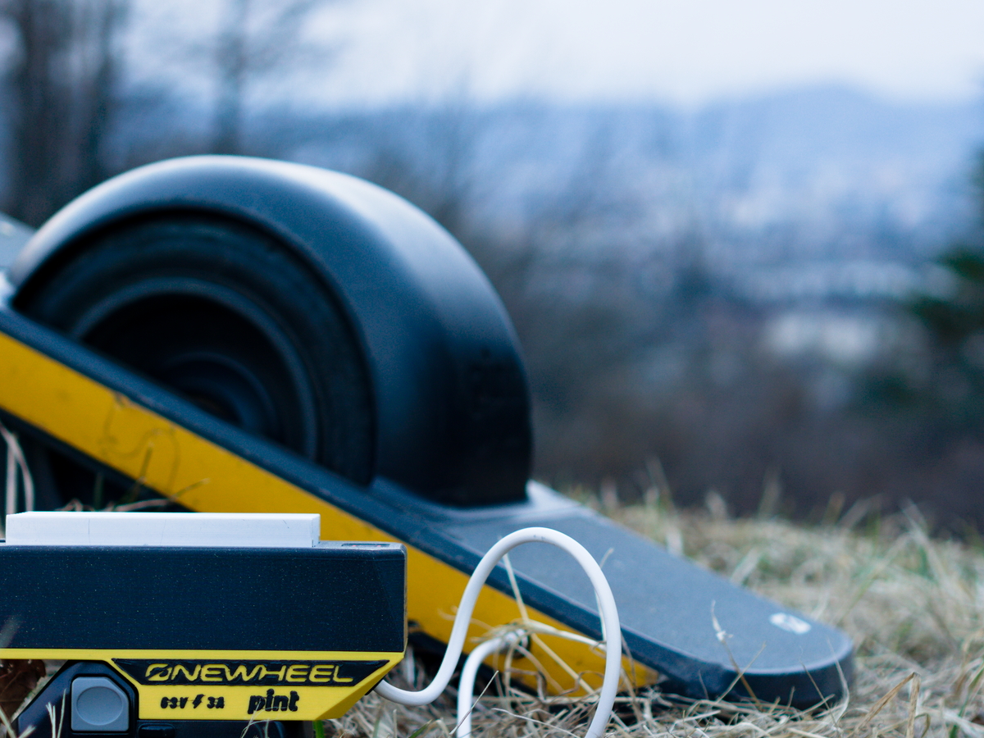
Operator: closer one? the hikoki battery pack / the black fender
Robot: the hikoki battery pack
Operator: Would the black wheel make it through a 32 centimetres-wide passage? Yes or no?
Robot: yes
